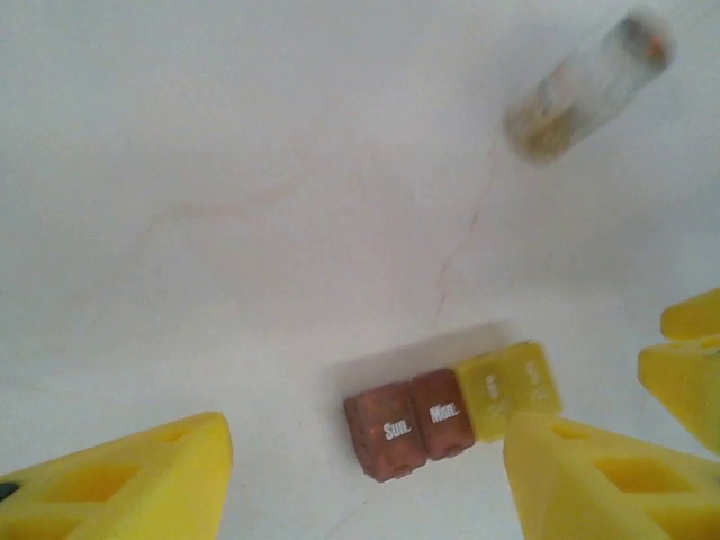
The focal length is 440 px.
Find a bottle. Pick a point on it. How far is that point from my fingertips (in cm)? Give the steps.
Where the fingertips would meet: at (368, 434), depth ~ 9.4 cm
Bottle: at (601, 78), depth ~ 26.3 cm
Ahead = object depth - fingertip depth = 26.3 - 9.4 = 16.9 cm
Right of the fingertips ~ 14.3 cm
Down from the fingertips ~ -14.9 cm
Distance = sqrt(ahead**2 + right**2 + down**2) = sqrt(16.9**2 + 14.3**2 + (-14.9)**2) = 26.7 cm
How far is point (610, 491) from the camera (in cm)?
6.1
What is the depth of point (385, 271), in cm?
25.3
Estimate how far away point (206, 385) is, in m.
0.200
